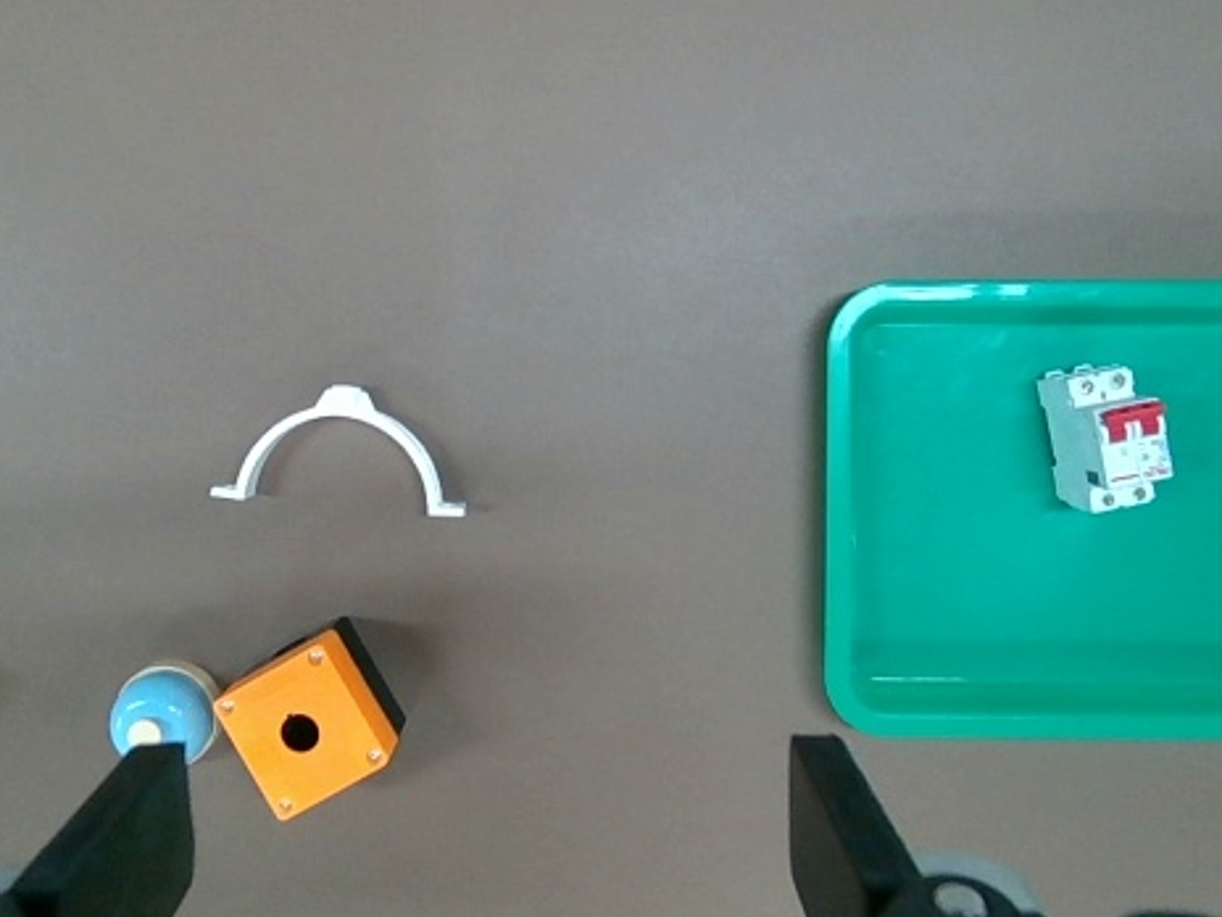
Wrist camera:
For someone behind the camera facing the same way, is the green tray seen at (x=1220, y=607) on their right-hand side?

yes

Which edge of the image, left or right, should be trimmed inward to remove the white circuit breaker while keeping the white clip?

right

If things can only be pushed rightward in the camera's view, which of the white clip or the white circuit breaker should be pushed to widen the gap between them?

the white circuit breaker

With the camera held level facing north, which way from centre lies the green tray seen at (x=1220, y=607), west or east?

east

